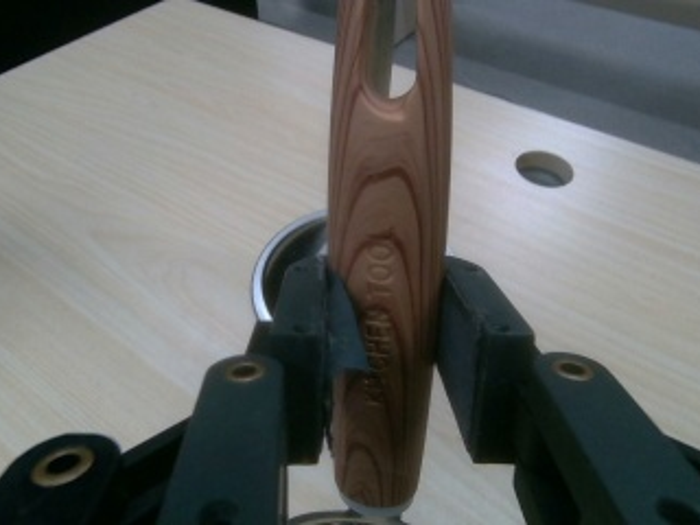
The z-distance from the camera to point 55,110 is 0.457 m.
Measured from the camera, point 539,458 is 0.071 m away.
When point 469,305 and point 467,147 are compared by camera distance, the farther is point 467,147.
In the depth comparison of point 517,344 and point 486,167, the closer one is point 517,344.
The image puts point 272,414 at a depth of 0.061 m.
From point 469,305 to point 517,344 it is 0.011 m.
